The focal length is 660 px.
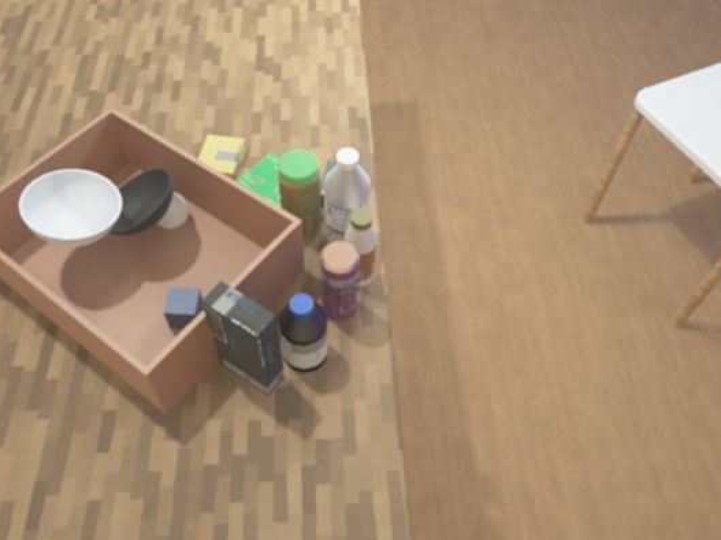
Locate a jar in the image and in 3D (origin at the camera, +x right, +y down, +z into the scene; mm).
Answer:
(301, 187), at (-87, -120, 962)

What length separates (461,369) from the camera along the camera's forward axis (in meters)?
1.69

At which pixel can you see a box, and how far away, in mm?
(245,336), 785 mm

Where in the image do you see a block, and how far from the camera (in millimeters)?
[182,306], 922 millimeters

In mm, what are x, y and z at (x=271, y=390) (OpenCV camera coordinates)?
(-122, 164, 897)

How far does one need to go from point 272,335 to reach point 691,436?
123.1cm

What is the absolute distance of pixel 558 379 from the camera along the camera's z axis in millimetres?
1680

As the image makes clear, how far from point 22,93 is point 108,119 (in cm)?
33.1

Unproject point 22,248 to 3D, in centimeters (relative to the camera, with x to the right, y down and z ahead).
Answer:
(-54.4, -3.5, 102.6)

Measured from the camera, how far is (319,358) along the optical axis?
2.969 ft

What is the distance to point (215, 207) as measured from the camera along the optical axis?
1.05 m

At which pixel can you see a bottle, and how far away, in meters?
(364, 242), 0.924 meters

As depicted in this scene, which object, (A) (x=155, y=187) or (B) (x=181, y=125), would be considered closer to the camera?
(A) (x=155, y=187)

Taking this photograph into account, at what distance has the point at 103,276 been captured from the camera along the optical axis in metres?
1.00

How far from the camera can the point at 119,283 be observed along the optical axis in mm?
993

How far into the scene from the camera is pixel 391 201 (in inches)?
78.71

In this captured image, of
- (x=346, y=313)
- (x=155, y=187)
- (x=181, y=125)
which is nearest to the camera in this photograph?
(x=346, y=313)

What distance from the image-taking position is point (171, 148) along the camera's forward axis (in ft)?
3.28

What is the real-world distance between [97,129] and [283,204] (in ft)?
1.10

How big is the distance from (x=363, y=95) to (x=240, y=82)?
0.24 m
